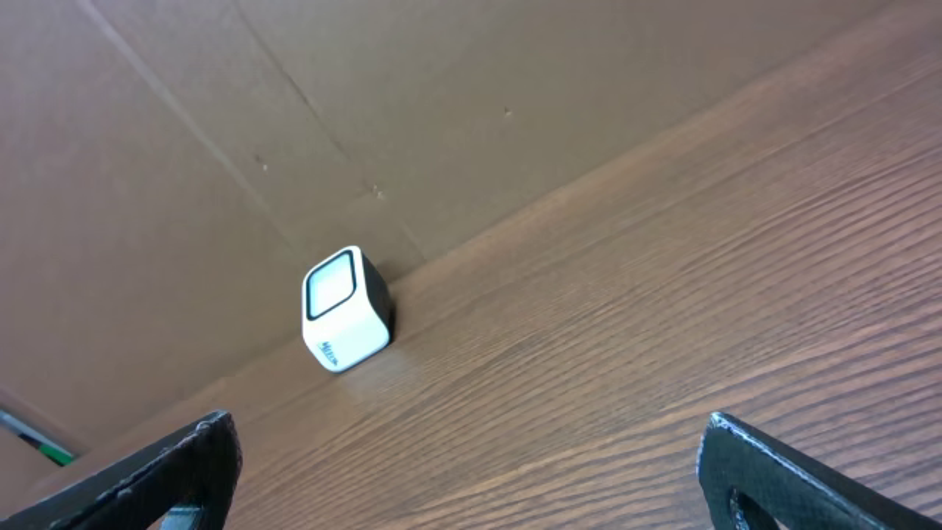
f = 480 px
Question: The scanner sits on which side of the fingers, left or right?
Answer: Left.

Question: How far does the TCP still need to travel forward to reach the level of the scanner?
Answer: 37.9 cm.

